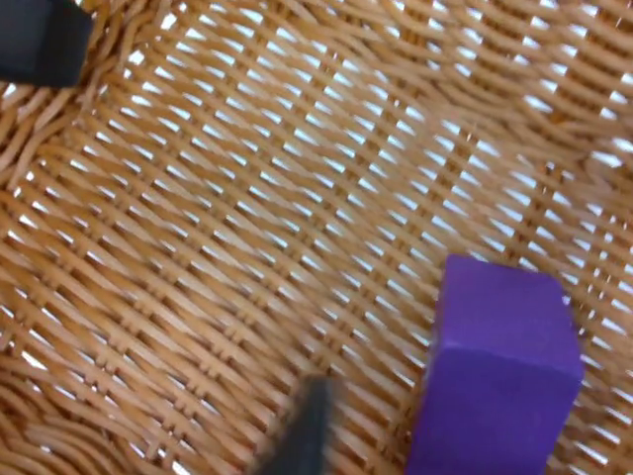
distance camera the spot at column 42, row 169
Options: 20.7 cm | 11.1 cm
20.7 cm
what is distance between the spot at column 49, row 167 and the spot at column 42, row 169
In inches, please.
0.1 in
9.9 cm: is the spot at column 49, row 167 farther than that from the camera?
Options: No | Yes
Yes
